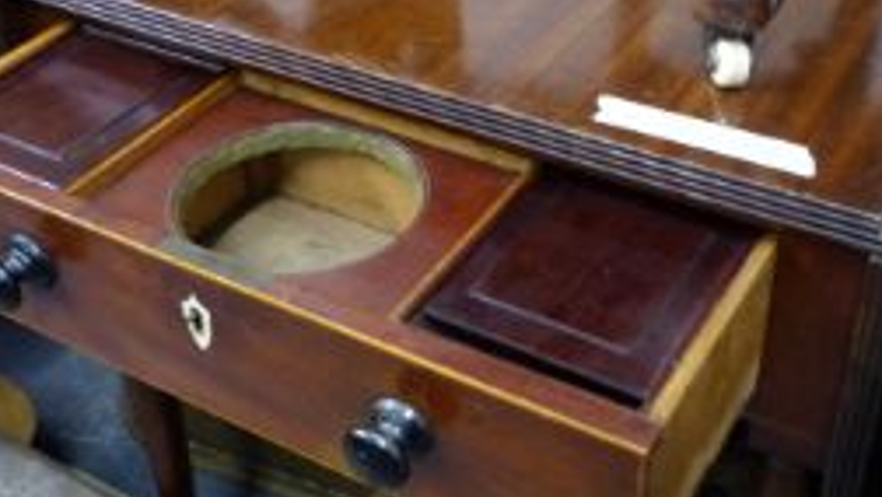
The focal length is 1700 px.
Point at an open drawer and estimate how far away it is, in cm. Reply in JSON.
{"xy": [351, 288], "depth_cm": 89.3}
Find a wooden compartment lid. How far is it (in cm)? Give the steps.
Location: (589, 285)
Endpoints: (421, 309), (740, 264)
Size in pixels = sqrt((740 - 421)^2 + (309 - 264)^2) = 322 px
True size ≈ 16.9 cm
Distance = focal length * true size / size in pixels = 1700 * 16.9 / 322 = 89.2 cm
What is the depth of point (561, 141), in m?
0.949
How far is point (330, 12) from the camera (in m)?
1.075
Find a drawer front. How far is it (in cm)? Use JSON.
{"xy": [295, 372], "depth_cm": 89.7}
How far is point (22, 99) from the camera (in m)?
1.053
